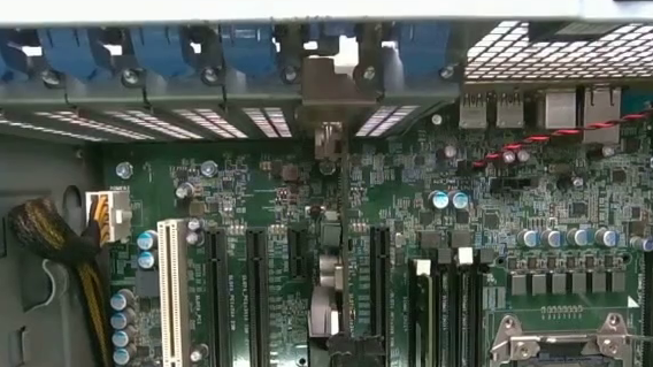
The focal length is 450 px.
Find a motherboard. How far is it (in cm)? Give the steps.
Location: (496, 277)
Edge pixels: (110, 263), (652, 280)
Size in pixels = sqrt((652 - 110)**2 + (280 - 263)**2) = 542 px
Physical size ~ 27.7 cm
Distance from the camera = focal length * physical size / size in pixels = 450 * 27.7 / 542 = 23.0 cm
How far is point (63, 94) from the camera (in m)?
0.115
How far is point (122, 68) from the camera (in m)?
0.113
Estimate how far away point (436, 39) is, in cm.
10.3
